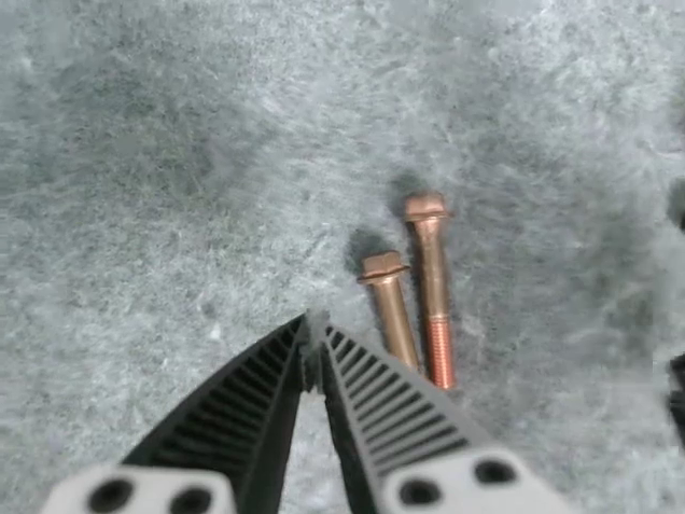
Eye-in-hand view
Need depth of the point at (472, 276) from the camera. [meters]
0.193 m
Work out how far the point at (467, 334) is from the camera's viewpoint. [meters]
0.192 m
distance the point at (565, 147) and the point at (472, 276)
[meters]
0.066 m
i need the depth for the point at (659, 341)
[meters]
0.199 m
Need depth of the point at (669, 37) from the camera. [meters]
0.208 m
